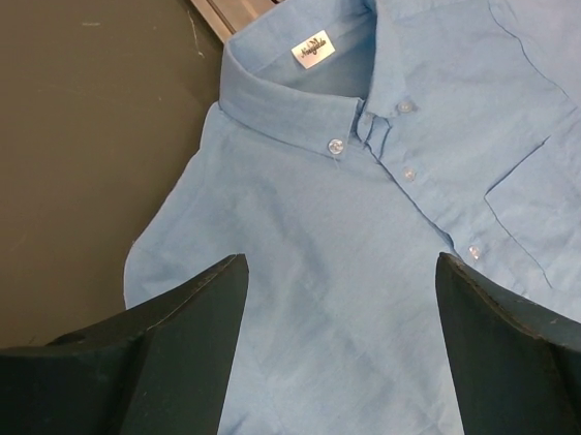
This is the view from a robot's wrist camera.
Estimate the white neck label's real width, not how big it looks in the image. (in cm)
2.0
